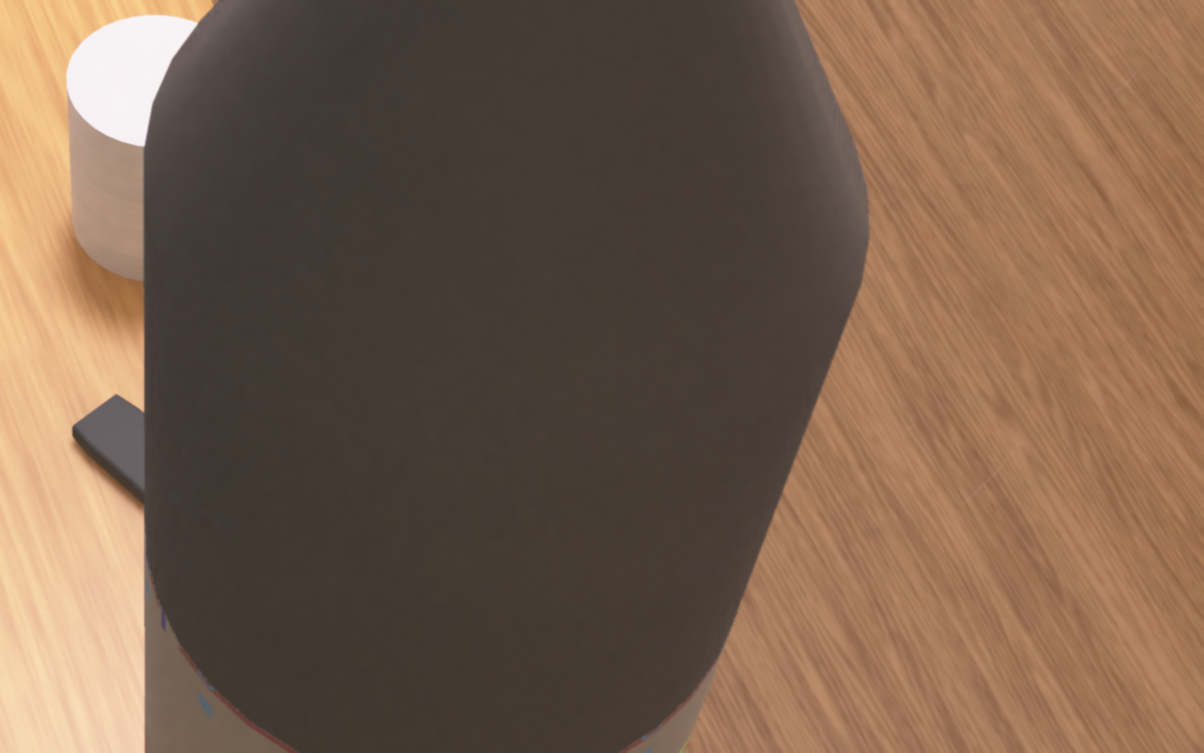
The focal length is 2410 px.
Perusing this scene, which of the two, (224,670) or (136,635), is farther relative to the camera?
(136,635)

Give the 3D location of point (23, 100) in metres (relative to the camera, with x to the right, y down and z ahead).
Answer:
(-0.142, -0.068, 0.591)

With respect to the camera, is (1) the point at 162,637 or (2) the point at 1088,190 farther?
(2) the point at 1088,190

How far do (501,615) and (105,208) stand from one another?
28.3 centimetres

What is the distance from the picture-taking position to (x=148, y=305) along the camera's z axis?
29.4 cm

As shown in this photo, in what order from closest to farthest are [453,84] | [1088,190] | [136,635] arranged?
[453,84] → [136,635] → [1088,190]

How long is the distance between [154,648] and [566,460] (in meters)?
0.110

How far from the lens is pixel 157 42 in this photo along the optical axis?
21.43 inches

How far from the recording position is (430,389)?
0.857ft

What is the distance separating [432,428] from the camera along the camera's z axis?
263mm

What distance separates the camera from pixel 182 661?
0.336 m

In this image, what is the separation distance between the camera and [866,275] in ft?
5.890

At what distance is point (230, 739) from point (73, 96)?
0.233m

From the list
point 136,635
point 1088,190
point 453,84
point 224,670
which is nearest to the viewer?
point 453,84

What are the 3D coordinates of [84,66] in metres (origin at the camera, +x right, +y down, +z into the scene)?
(-0.115, -0.069, 0.537)

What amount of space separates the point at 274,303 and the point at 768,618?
1359mm

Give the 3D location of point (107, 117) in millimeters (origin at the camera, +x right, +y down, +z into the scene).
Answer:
(-108, -57, 529)

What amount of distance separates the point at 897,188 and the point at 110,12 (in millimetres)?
1289

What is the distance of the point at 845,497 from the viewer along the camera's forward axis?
167.2 cm

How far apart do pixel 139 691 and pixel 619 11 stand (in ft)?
0.962

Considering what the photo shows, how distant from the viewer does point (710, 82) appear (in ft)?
0.831

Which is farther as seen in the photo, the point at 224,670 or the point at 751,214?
the point at 224,670

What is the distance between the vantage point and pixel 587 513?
274mm
